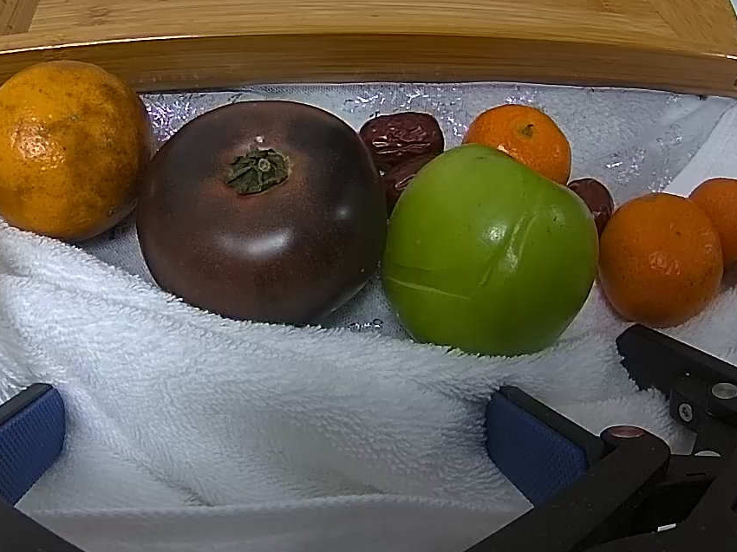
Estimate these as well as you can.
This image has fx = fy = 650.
Q1. Locate a green apple and estimate the distance from the camera (centimeters). Answer in JSON.
A1. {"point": [491, 251], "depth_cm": 14}

Q2. For a 3.9 centimetres opening, is the dark purple tomato at pixel (259, 213) narrow enough? Answer in JSON.
A2. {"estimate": false}

